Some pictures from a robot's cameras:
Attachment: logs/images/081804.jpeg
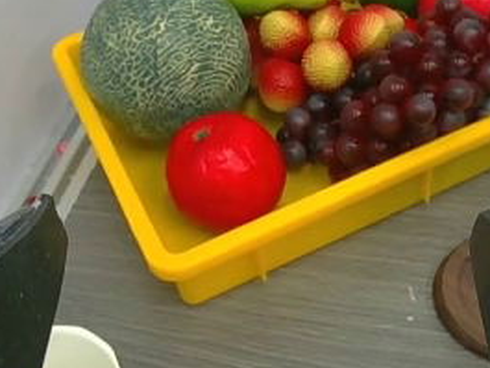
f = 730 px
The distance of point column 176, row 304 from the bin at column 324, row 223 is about 10.5 cm.
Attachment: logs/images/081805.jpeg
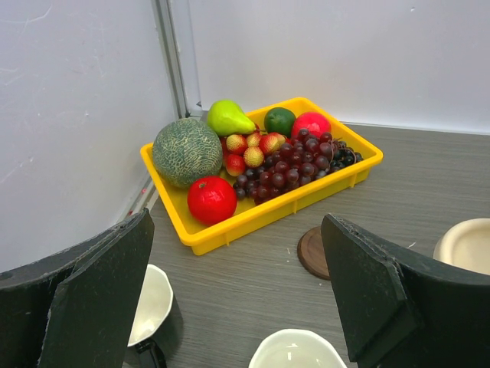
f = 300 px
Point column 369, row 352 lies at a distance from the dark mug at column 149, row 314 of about 29.4 cm.
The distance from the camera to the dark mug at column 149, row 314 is 33.5 cm.
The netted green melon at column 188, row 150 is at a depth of 46.9 cm.
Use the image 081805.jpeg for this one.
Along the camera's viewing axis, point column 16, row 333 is 5.9 cm out.
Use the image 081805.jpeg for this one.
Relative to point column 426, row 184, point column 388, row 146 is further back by 8.4 cm.
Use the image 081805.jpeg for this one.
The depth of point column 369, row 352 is 9.7 cm.
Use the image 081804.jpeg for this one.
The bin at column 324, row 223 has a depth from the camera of 45.3 cm.
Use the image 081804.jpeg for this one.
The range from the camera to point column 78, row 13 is 64.6 cm.
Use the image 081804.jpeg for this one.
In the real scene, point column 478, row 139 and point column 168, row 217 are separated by 20.9 cm, point to point.
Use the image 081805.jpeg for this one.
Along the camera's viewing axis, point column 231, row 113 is 52.7 cm out.
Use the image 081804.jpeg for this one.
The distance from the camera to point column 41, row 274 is 13.7 cm.
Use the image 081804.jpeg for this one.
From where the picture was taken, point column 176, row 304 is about 46.1 cm away.
